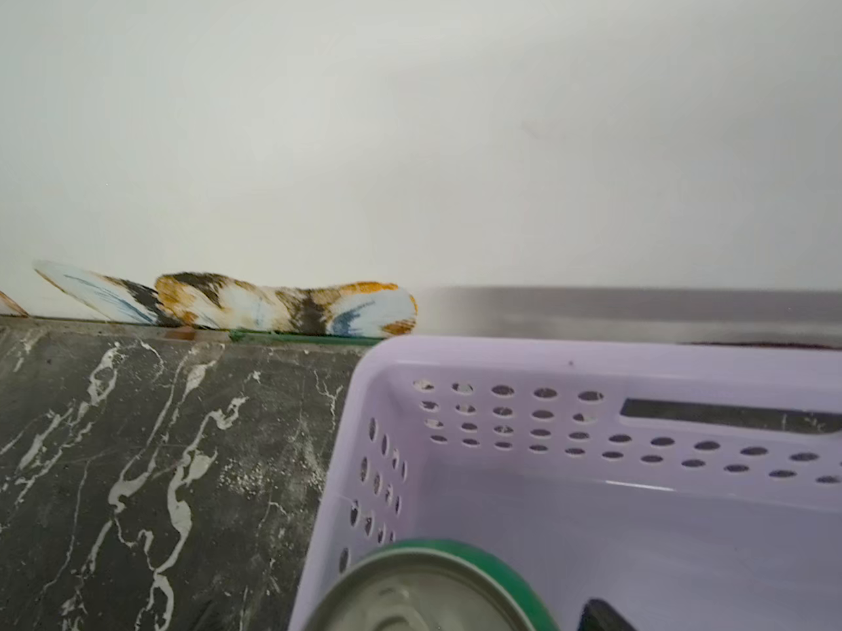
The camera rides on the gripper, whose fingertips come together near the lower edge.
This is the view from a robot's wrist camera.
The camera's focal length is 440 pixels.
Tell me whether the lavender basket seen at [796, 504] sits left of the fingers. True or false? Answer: False.
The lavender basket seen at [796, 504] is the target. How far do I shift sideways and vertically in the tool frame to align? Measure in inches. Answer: Right: 6.4 inches, down: 1.6 inches.
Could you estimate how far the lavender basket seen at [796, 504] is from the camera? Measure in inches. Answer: About 7.2 inches.
